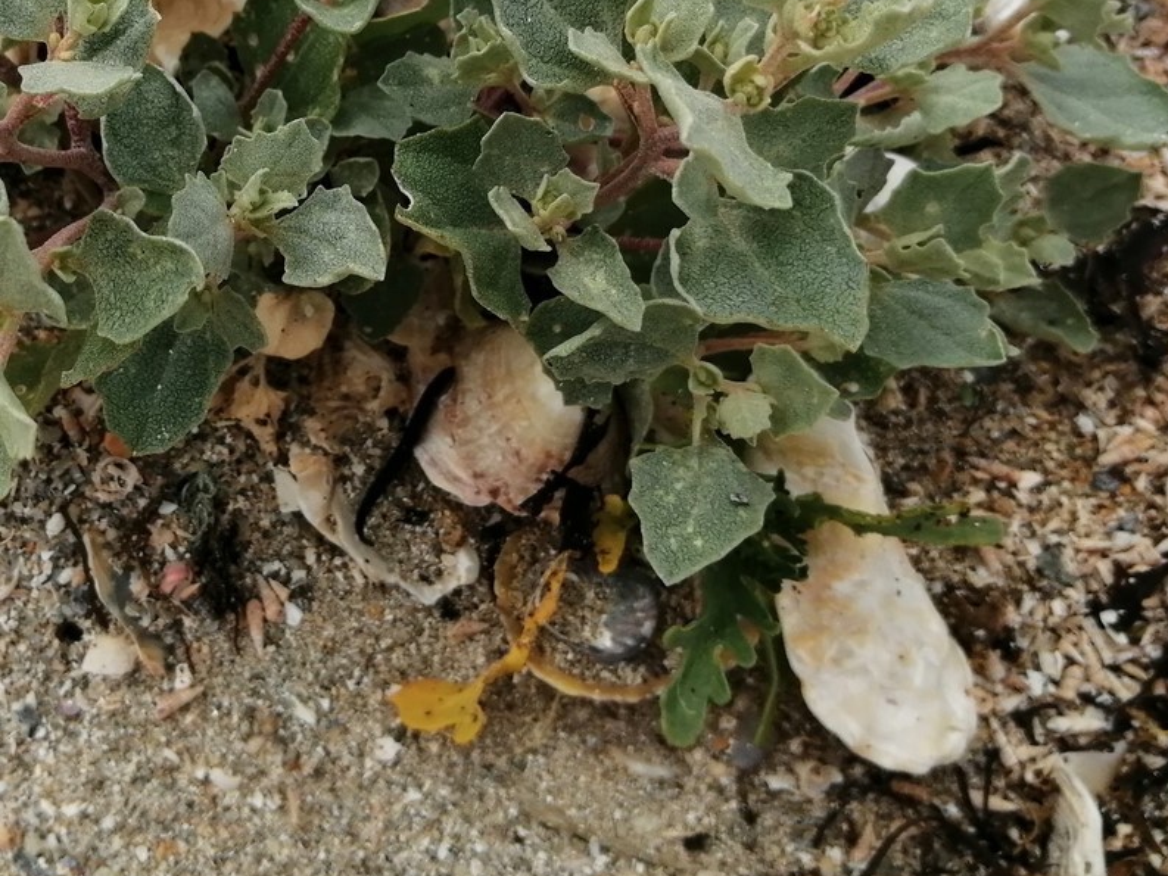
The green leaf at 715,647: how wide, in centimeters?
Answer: 1.7 cm
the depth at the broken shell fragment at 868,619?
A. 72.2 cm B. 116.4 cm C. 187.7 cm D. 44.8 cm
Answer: D.
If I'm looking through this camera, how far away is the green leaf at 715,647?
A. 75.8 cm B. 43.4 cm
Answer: B.
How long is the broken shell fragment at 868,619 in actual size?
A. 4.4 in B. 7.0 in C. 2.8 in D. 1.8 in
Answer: C.
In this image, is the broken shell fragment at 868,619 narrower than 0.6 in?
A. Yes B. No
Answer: B.
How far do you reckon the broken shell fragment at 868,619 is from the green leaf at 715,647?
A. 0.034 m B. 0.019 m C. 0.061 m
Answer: A.
